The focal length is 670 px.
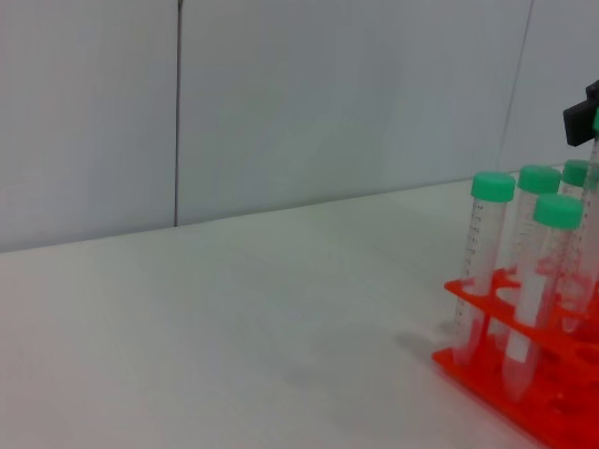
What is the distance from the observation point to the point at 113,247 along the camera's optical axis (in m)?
0.502

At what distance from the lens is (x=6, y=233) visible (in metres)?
0.477

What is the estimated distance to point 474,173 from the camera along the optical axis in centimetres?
74.0

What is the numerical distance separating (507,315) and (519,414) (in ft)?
0.164

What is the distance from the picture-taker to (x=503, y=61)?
2.280 ft

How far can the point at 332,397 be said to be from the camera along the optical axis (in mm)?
359

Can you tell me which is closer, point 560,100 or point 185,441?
point 185,441

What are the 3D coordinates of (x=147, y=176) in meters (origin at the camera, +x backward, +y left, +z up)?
(-0.520, 0.117, 0.037)

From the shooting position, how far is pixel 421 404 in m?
0.361

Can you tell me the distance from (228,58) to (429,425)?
311mm

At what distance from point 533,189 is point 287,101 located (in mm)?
257

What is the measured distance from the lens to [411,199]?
2.187ft

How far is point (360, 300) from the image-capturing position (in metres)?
0.463

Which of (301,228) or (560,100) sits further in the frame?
(560,100)

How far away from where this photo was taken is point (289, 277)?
1.590 ft

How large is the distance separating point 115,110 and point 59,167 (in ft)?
0.188

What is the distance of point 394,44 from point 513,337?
340 mm

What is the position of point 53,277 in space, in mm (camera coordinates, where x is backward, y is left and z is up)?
(-451, 165, -35)

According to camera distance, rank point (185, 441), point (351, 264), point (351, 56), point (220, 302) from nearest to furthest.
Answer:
point (185, 441) → point (220, 302) → point (351, 264) → point (351, 56)

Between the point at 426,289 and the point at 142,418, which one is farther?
the point at 426,289

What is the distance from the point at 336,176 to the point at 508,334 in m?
0.298

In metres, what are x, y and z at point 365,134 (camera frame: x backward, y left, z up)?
(-0.629, -0.062, 0.084)

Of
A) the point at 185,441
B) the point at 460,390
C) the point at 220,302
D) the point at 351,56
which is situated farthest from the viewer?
the point at 351,56
